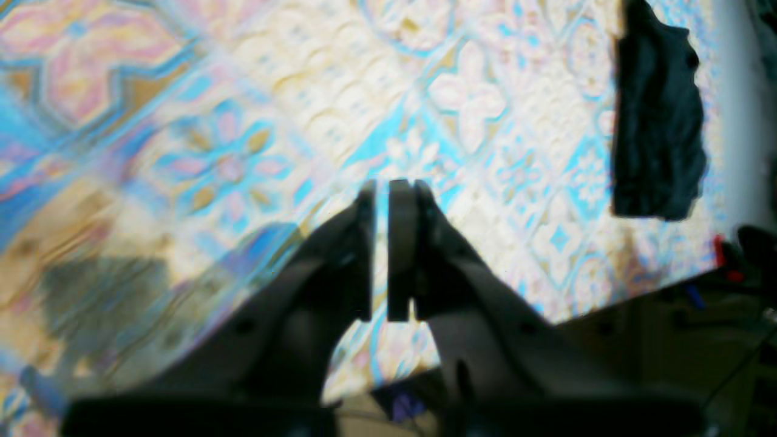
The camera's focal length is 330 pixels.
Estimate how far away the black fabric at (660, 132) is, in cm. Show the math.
Actual span ≈ 23.8 cm
Edge pixels: (657, 216), (666, 25)
Span in pixels = √((666 - 657)² + (216 - 25)²) = 191 px
Depth = focal length × actual span / span in pixels = 330 × 23.8 / 191 = 41.1 cm
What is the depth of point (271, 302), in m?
0.069
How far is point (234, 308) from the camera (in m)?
0.183
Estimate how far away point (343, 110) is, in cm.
21.4
